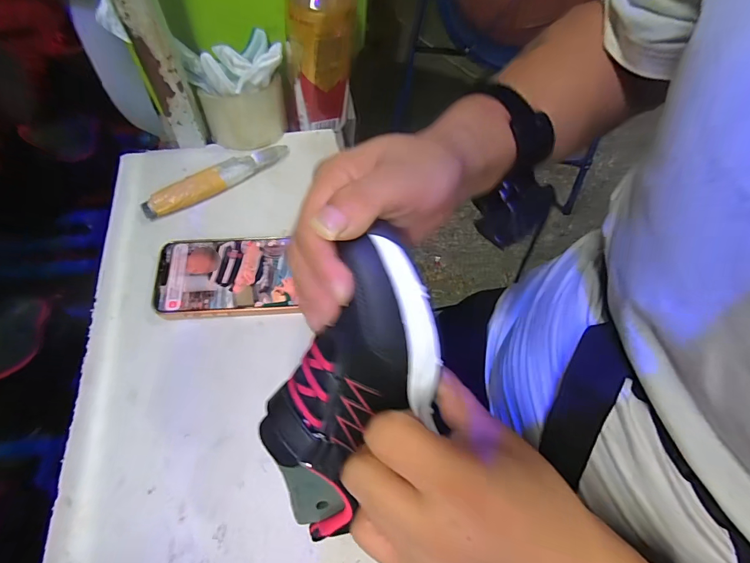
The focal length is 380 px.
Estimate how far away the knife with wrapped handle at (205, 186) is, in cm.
41.2
